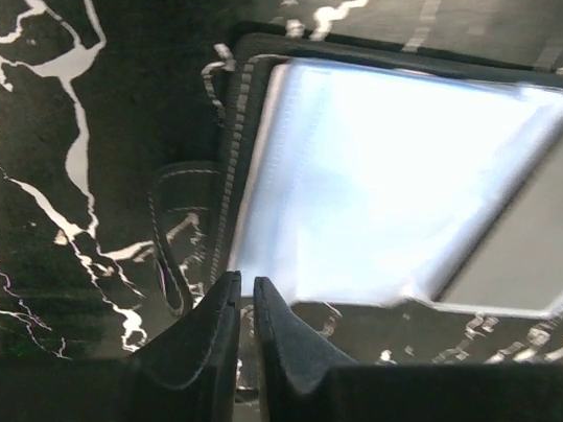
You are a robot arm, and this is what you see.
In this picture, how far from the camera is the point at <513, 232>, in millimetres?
158 millimetres

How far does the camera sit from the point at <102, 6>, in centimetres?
10.0 centimetres

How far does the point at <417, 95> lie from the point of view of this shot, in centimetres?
12.1 centimetres

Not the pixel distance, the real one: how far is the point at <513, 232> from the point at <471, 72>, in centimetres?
6.4 centimetres

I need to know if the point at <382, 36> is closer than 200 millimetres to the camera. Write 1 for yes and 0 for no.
1

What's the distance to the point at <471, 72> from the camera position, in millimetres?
120 millimetres

